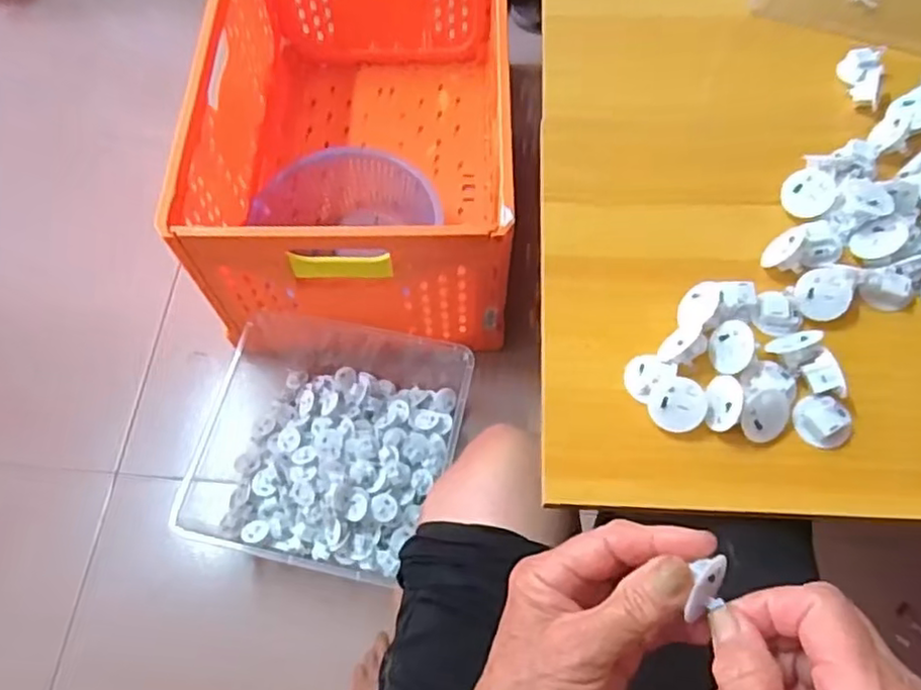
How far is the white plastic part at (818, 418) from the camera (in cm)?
40.4
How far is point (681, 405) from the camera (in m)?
0.399
